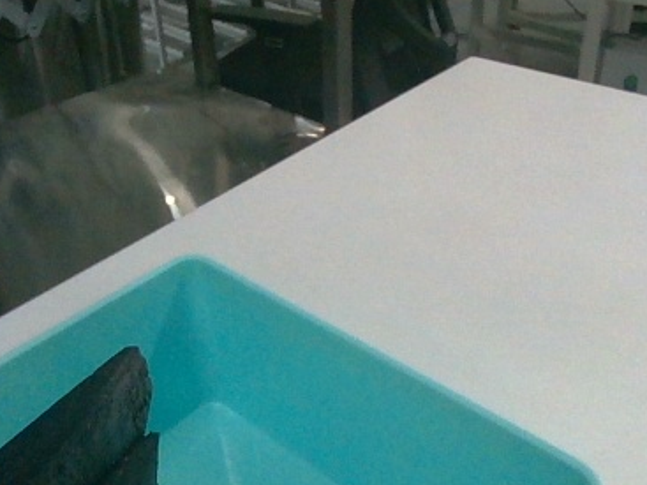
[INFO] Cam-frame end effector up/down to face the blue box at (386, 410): down
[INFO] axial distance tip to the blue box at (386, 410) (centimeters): 15.0
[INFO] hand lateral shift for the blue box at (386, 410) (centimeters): 0.7 left
